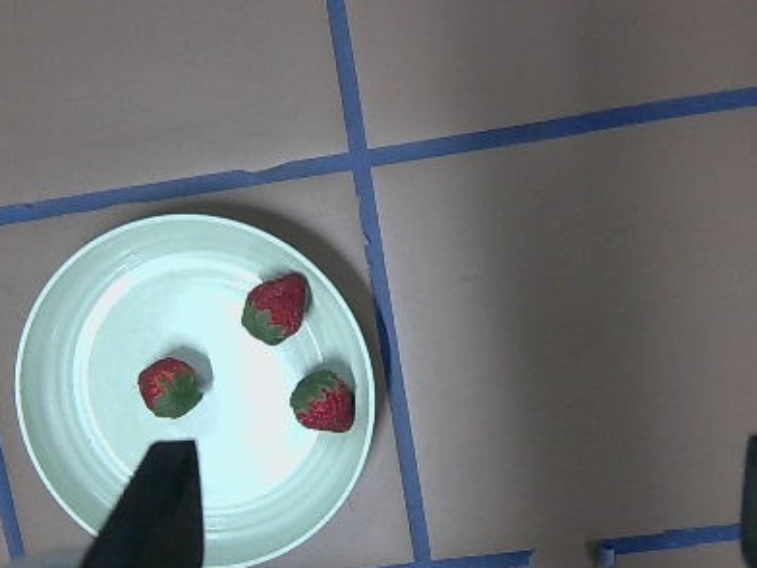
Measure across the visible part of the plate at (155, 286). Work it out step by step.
Physical size ≈ 19.7 cm
Edge pixels: (23, 329), (370, 445)
Apparent size = √((370 - 23)² + (445 - 329)²) = 366 px
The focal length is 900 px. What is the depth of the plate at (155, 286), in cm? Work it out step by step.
Depth = focal length · physical size / apparent size = 900 · 19.7 / 366 = 48.4 cm
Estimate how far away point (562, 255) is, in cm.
48.3
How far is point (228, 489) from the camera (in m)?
0.509
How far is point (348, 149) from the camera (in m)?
0.482
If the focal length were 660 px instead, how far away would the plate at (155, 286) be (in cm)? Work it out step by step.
Depth = focal length · physical size / apparent size = 660 · 19.7 / 366 = 35.5 cm
